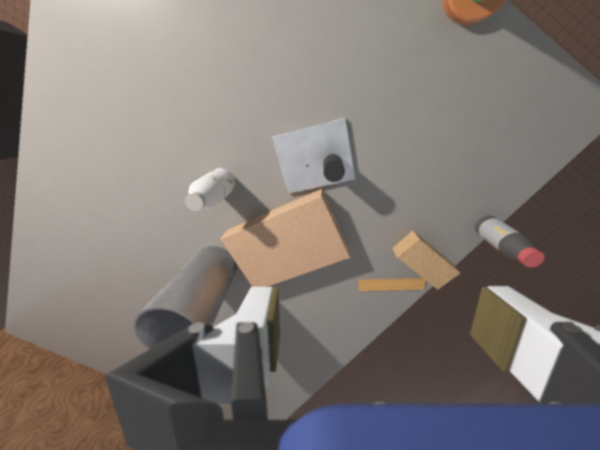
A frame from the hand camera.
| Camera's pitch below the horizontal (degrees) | 64 degrees |
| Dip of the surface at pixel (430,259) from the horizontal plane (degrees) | 0 degrees |
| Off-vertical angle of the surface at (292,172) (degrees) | 90 degrees |
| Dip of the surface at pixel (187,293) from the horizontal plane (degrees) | 88 degrees |
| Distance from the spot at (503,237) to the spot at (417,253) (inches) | 5.7 inches |
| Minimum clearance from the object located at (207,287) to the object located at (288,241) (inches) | 1.0 inches |
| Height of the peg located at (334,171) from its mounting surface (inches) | 2.6 inches |
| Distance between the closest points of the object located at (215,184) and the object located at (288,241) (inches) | 2.9 inches |
